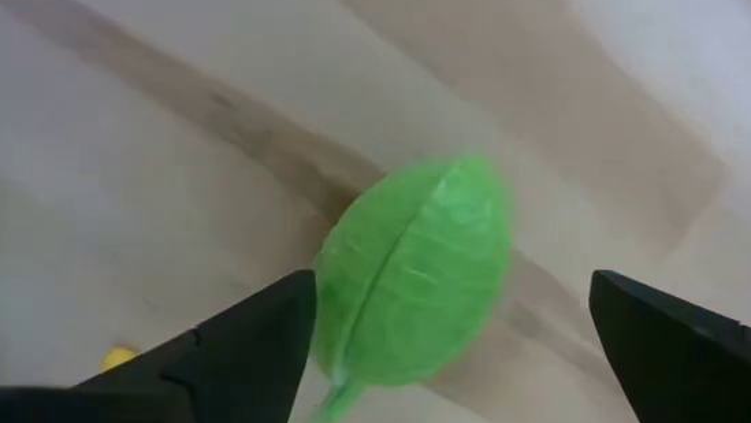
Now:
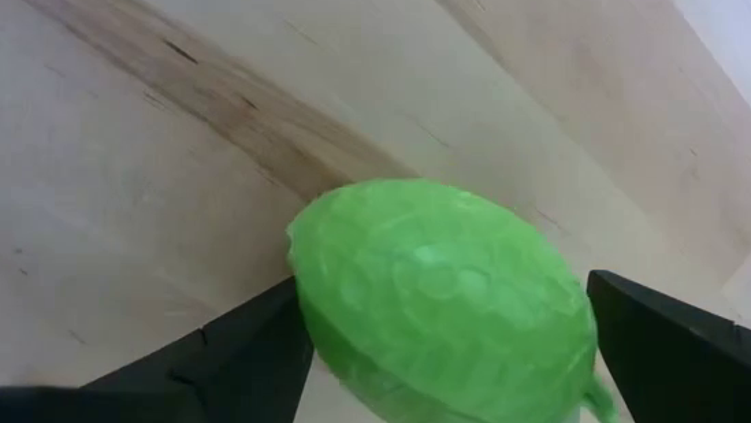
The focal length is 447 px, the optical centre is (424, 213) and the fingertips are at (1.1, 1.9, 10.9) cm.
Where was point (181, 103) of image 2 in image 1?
[223, 136]
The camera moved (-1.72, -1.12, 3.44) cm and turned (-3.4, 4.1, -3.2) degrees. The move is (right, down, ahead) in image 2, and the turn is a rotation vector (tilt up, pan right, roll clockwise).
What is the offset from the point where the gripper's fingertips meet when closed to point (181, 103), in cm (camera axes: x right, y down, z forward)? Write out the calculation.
Same point in image 1: (223, 136)
Lens distortion: small, but the point shifts too little to triangulate reliably
Depth ≈ 9.3 cm
Right of the camera = (x - centre x) · depth / focal length = (181 - 424) · 9.3 / 447 = -5.1 cm
Down from the camera = (y - centre y) · depth / focal length = (103 - 213) · 9.3 / 447 = -2.3 cm
From the fingertips = (right, down, depth) - fingertips = (-5.1, -2.3, 9.3) - (1.1, 1.9, 10.9) = (-6.2, -4.2, -1.6) cm
Would closing now pinch that exact spot? no
